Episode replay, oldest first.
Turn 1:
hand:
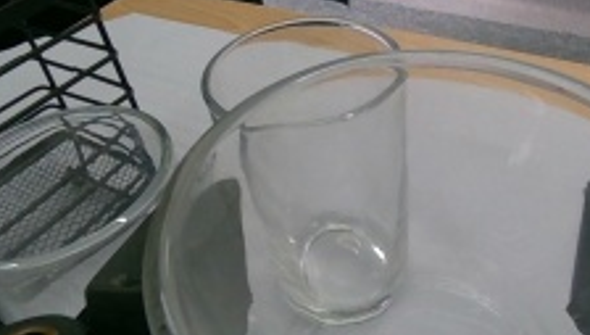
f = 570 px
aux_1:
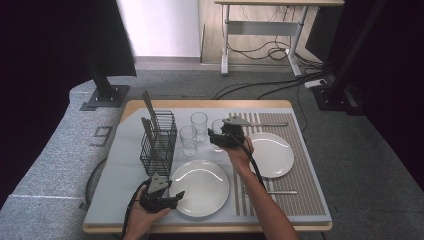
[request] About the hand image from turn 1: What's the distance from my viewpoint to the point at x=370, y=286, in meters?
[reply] About 0.145 metres
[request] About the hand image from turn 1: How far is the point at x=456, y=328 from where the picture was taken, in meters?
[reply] About 0.144 metres
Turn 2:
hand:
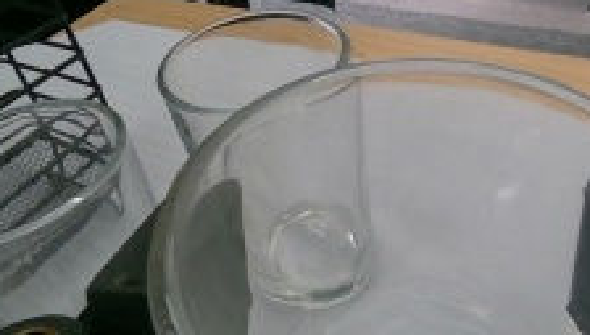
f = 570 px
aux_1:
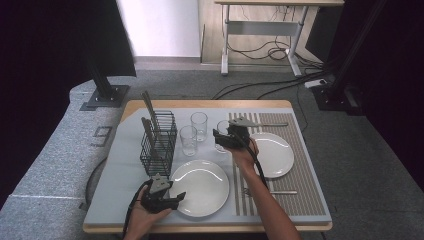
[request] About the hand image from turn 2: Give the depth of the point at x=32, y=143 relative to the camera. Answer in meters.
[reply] About 0.190 metres
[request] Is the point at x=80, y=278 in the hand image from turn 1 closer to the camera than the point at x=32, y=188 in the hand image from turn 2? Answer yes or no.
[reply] Yes
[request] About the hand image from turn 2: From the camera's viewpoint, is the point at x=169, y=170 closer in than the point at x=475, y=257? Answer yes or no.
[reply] No
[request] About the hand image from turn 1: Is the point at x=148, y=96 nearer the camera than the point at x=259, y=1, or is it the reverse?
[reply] The point at x=148, y=96
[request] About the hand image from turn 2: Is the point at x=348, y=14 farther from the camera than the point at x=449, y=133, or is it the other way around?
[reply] The point at x=348, y=14
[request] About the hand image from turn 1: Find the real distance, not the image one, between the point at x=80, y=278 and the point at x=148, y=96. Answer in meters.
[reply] About 0.266 metres
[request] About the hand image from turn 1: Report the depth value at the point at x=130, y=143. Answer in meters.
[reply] About 0.176 metres
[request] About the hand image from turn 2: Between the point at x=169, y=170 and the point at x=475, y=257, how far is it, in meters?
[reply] About 0.229 metres
